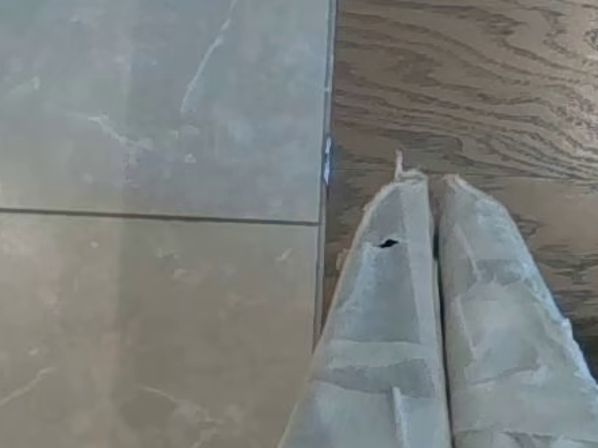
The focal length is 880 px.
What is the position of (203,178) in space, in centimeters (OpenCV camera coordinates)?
(-5.9, -3.1, 57.3)

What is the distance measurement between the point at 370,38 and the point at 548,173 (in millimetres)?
152

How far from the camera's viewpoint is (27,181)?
0.58 m

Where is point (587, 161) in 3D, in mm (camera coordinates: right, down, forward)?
(200, -43, 556)

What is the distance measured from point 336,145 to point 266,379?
0.541ft

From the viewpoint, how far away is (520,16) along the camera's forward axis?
1.853 feet

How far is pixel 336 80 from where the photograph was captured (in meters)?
0.57

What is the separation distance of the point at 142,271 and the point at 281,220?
99mm

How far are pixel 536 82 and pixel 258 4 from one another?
19.7 centimetres

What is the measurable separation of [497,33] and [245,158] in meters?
0.19

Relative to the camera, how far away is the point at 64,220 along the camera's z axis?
57.6cm

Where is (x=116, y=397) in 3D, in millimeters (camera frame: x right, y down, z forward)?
(-116, 114, 564)

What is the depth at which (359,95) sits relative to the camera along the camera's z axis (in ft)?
1.88

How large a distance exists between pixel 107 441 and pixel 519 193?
0.32 m

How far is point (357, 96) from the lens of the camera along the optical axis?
0.57 m

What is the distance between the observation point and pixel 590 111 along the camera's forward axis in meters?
0.56

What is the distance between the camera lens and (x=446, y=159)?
56.5 centimetres

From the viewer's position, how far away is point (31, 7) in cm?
58.9
